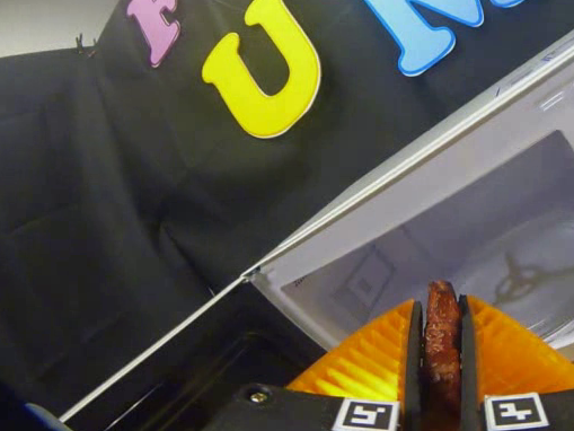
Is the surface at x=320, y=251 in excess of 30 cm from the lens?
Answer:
No.
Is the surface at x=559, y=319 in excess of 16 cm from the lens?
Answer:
Yes.
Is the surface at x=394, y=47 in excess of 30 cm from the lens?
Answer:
Yes.
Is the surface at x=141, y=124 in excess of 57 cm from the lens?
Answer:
Yes.
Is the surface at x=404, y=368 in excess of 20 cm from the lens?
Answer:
No.
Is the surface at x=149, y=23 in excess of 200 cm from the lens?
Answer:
No.
